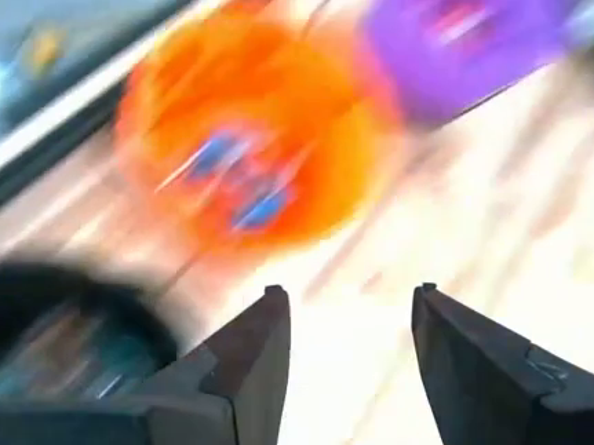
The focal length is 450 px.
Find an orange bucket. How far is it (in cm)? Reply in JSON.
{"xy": [243, 77], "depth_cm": 38.5}
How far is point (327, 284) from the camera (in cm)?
42.4
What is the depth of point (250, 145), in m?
0.416
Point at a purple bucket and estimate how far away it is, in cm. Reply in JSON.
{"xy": [496, 10], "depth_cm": 48.4}
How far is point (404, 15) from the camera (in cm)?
38.1
